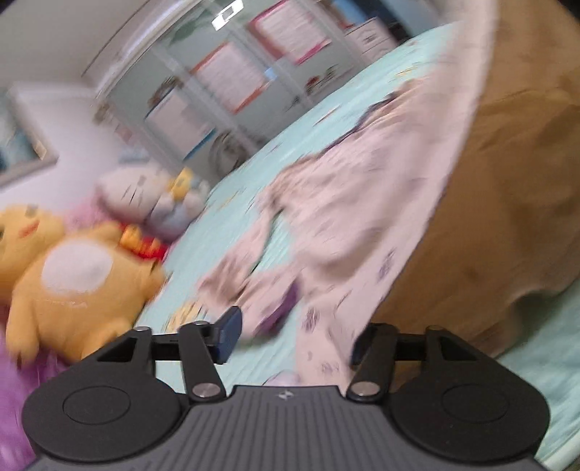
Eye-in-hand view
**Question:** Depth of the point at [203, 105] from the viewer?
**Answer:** approx. 217.1 cm

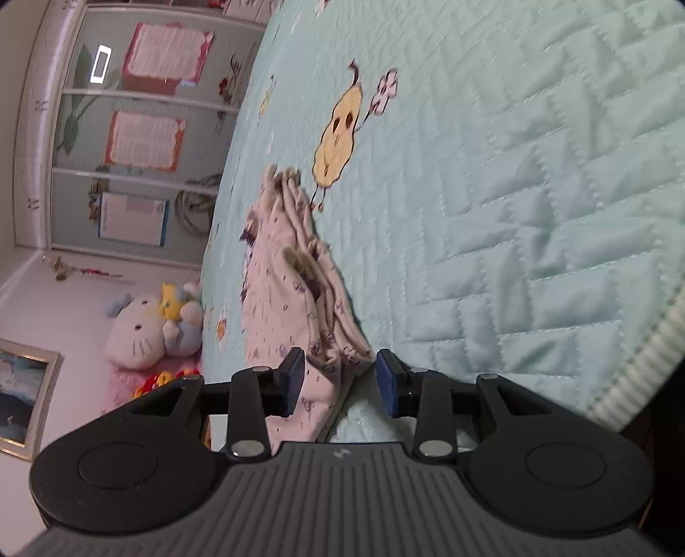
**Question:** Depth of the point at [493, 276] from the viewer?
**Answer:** approx. 9.6 cm

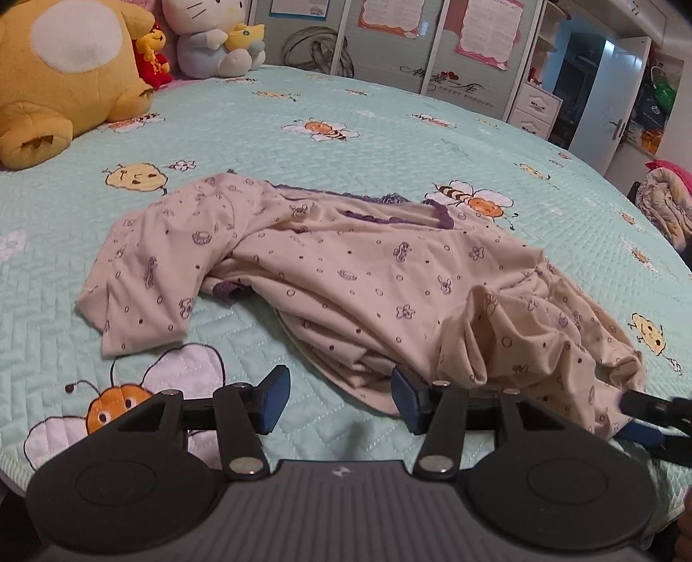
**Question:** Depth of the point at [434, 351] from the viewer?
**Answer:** approx. 17.9 cm

